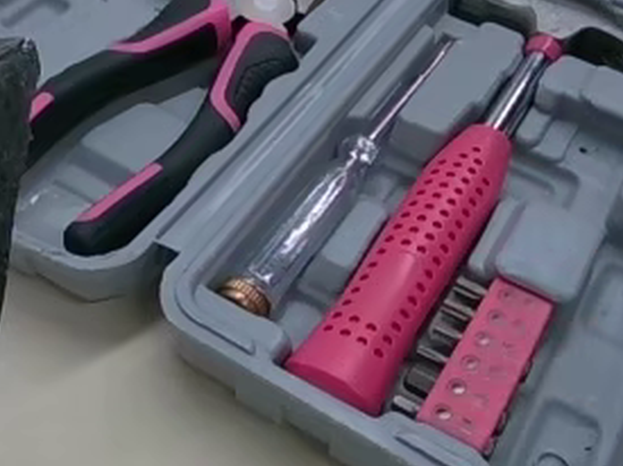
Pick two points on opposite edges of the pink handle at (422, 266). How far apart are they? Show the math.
True size ≈ 2.1 cm
Edges: (377, 241), (450, 282)
Size in pixels = √((450 - 377)² + (282 - 241)²) = 84 px
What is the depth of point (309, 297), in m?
0.22
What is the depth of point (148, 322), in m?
0.22
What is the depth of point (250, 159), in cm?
24.3
